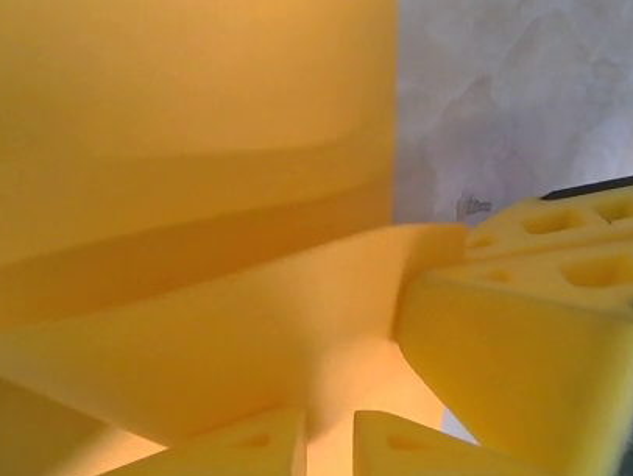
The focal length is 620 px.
**Question:** Who is nearer to the camera, pixel (212,305) or pixel (398,21)?
**Answer:** pixel (212,305)

**Question:** Tell me the distance between the camera and pixel (346,16). Measure in cm.
**Answer:** around 10.8 centimeters

**Question:** What is the depth value of pixel (395,264) (cm)?
**Answer:** around 9.5 centimeters

